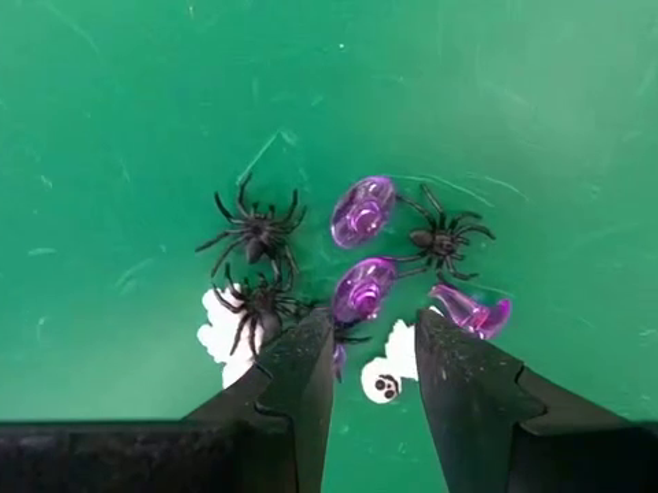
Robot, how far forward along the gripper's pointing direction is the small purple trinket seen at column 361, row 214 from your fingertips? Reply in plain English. Roughly 3.3 cm.
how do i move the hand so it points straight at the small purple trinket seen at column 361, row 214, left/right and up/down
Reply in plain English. Slide 0.3 cm to the left and 2.0 cm up.
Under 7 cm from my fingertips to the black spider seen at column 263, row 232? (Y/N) Y.
